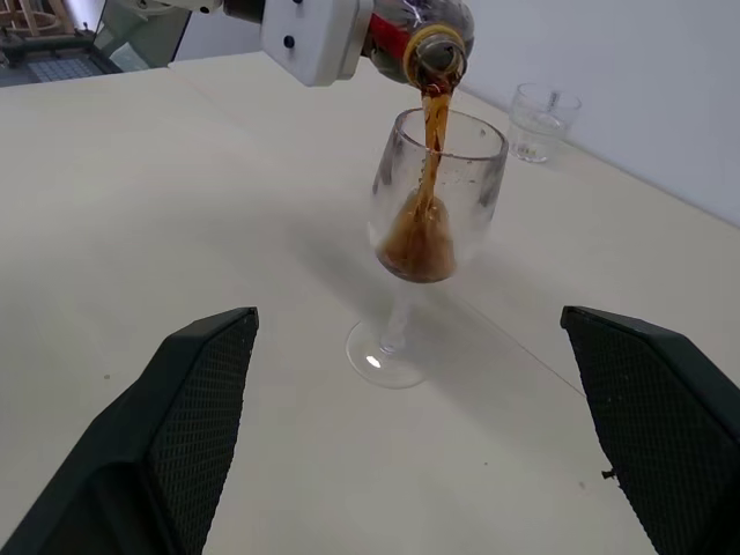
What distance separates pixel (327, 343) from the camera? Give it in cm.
It's about 35.1 centimetres away.

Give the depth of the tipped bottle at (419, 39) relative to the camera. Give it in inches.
The tipped bottle at (419, 39) sits about 8.6 inches away.

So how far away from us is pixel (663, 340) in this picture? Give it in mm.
The camera is 74 millimetres from pixel (663, 340).

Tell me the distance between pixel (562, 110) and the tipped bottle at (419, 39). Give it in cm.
Around 46.1 centimetres, point to point.

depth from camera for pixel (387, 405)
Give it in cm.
Depth: 32.1 centimetres.

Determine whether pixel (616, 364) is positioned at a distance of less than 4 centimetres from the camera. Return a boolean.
false

